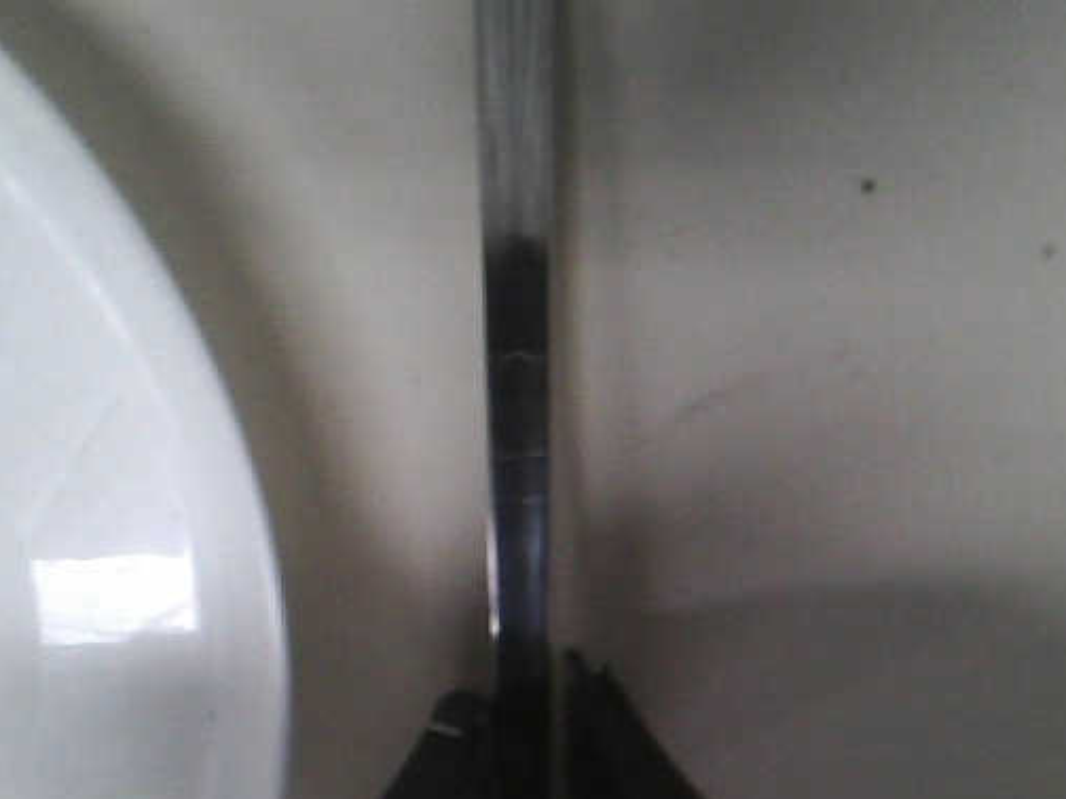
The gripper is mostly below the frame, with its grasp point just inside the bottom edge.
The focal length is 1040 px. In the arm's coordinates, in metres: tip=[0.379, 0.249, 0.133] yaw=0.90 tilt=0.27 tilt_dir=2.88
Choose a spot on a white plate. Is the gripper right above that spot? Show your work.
White plate: at (68, 675)
Going straight down, the gripper lands at: (546, 755)
Offset right in the picture ≈ -0.057 m
Offset up in the picture ≈ 0.009 m
Picture right, in the arm's axes = (cos(yaw), sin(yaw)) = (cos(0.90), sin(0.90)) = (0.622, 0.783)
Picture up, in the arm's axes = (-sin(yaw), cos(yaw)) = (-0.783, 0.622)
Move = offset right · picture right + offset up · picture up = -0.057 · (0.622, 0.783) + 0.009 · (-0.783, 0.622) = (-0.043, -0.039) m
New position = tip + move = (0.379, 0.249) + (-0.043, -0.039) = (0.336, 0.210) m
Length of the move = √((-0.043)² + (-0.039)²) = 0.058 m
Lined up (within 0.02 m)? 0.058 ≥ 0.02, so no
